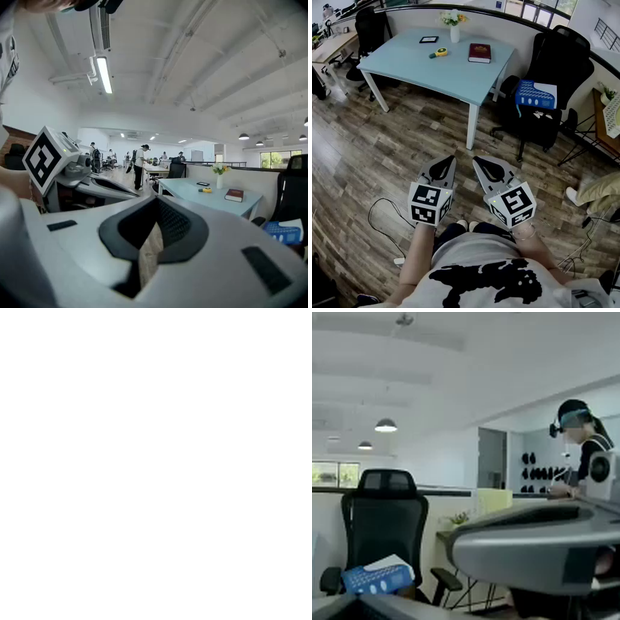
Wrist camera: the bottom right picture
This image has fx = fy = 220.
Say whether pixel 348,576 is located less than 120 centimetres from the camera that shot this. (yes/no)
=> yes
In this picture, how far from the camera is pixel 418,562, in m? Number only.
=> 1.162
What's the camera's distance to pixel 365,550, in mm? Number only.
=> 1051
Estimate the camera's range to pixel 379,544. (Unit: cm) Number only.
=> 109.5
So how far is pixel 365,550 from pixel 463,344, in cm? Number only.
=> 418.9
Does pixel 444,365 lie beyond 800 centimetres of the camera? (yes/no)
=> no
